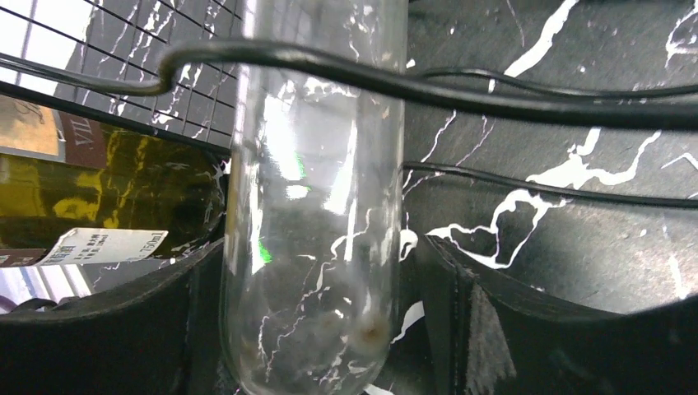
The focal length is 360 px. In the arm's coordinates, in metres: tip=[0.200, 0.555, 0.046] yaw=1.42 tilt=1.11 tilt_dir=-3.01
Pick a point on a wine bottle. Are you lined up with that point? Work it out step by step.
Wine bottle: pixel (112, 193)
Spot straight below the gripper: (330, 243)
Gap right in the image: about -0.084 m
Gap up in the image: about 0.022 m
Image right, in the arm's axes = (cos(yaw), sin(yaw)) = (cos(1.42), sin(1.42)) = (0.150, 0.989)
Image up, in the arm's axes = (-sin(yaw), cos(yaw)) = (-0.989, 0.150)
Move = gap right * image right + gap up * image up = -0.084 * (0.150, 0.989) + 0.022 * (-0.989, 0.150) = (-0.034, -0.080) m
Target = tip + move = (0.200, 0.555) + (-0.034, -0.080) = (0.166, 0.475) m
Length of the move = sqrt((-0.034)^2 + (-0.080)^2) = 0.087 m
Lined up (within 0.02 m)? 0.087 >= 0.02, so no
